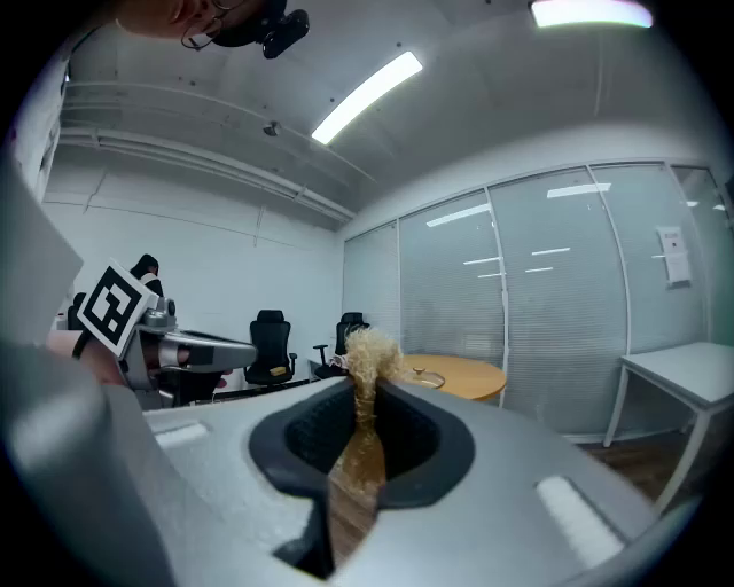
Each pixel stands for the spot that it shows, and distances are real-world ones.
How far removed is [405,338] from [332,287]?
1.58 meters

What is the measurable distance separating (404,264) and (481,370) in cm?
144.8

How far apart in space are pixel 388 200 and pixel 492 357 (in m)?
2.38

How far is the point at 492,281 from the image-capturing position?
4.564 feet

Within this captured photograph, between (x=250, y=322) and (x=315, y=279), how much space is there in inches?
47.37

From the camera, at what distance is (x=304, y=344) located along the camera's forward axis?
2.52 meters

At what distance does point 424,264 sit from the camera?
191.2 centimetres

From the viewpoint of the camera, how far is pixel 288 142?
1958mm

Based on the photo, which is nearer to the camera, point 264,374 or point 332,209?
point 264,374

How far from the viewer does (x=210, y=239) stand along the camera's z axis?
5.729ft

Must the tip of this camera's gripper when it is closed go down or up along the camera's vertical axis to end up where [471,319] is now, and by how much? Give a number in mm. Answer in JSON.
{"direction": "down", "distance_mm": 202}

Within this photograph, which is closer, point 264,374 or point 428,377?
point 428,377

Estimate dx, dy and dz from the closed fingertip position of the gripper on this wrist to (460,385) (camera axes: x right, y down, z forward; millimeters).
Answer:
(510, 458, 710)

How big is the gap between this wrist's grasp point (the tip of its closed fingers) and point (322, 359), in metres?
2.31

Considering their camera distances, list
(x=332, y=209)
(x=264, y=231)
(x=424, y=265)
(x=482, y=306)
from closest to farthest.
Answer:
1. (x=482, y=306)
2. (x=424, y=265)
3. (x=264, y=231)
4. (x=332, y=209)

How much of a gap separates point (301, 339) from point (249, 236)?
1.69m

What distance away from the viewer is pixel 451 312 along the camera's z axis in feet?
5.40

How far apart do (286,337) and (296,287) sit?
79.1cm

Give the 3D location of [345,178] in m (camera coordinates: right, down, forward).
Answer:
(-0.401, -2.035, 2.751)

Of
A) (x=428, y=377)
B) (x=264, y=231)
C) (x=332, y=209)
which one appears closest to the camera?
(x=428, y=377)

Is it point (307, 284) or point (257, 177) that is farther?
point (307, 284)

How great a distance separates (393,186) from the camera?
234.3cm

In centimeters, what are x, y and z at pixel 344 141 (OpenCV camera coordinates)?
(-37.0, -236.4, 219.7)

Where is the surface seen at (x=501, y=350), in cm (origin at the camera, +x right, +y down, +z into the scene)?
(117.3, 50.9, 126.4)

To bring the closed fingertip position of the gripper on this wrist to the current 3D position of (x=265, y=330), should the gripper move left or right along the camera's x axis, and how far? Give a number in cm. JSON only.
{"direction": "left", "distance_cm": 134.2}

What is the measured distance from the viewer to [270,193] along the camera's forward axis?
2.35m

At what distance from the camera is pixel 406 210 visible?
2.15 m
